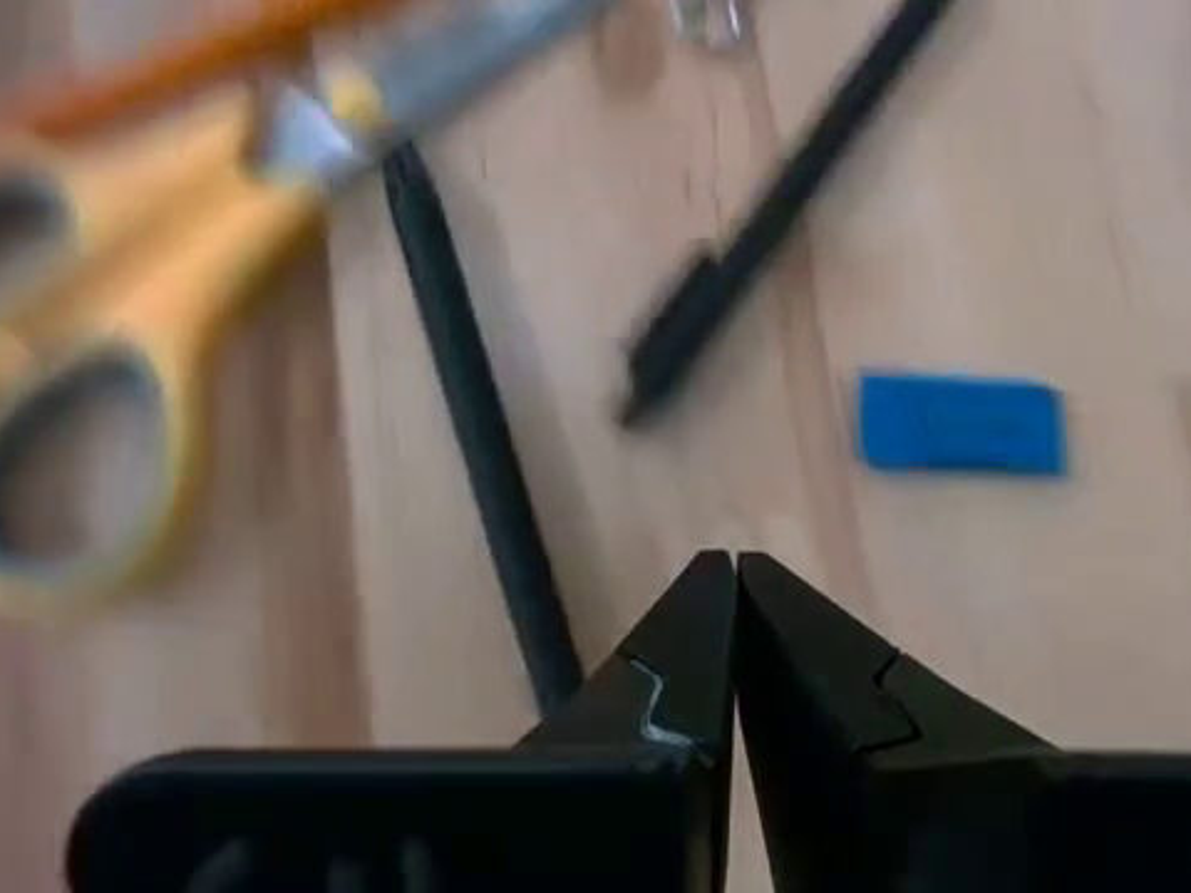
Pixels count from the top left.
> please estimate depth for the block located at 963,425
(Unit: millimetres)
167 millimetres
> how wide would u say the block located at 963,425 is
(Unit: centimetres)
2.1 centimetres
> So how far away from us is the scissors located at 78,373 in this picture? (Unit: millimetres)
138 millimetres
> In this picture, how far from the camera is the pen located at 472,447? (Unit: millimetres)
149 millimetres
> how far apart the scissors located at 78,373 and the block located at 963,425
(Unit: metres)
0.166 metres
